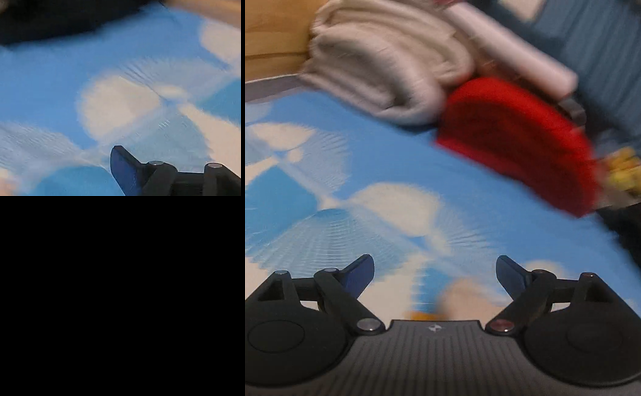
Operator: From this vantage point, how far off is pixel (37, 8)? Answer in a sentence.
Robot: It's about 0.711m away.
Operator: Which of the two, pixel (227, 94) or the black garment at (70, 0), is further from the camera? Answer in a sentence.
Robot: The black garment at (70, 0) is farther.
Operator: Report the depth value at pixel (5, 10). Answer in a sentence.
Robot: The camera is 0.753m from pixel (5, 10).
